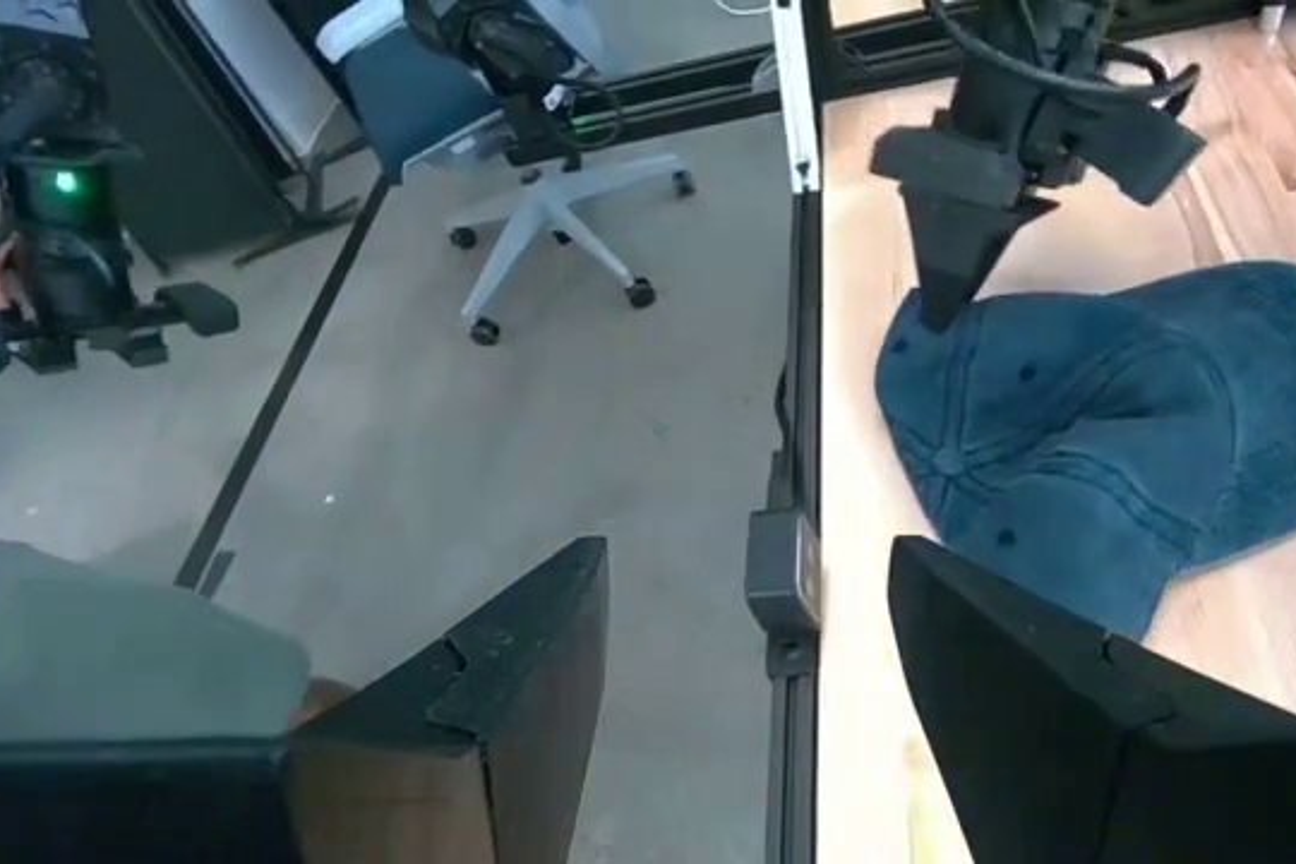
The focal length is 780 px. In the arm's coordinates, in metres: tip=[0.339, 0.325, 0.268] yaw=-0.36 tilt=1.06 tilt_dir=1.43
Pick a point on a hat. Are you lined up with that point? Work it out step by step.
Hat: pixel (1138, 428)
Spot straight below the gripper: below the picture
Offset right in the picture ≈ 0.113 m
Offset up in the picture ≈ 0.159 m
Picture right, in the arm's axes = (cos(yaw), sin(yaw)) = (cos(-0.36), sin(-0.36)) = (0.936, -0.352)
Picture up, in the arm's axes = (-sin(yaw), cos(yaw)) = (0.352, 0.936)
Move = offset right * picture right + offset up * picture up = 0.113 * (0.936, -0.352) + 0.159 * (0.352, 0.936) = (0.162, 0.109) m
Goal = tip + move = (0.339, 0.325) + (0.162, 0.109) = (0.501, 0.434) m
Distance to move = sqrt(0.162^2 + 0.109^2) = 0.195 m
Lined up (within 0.02 m)? 0.195 >= 0.02, so no
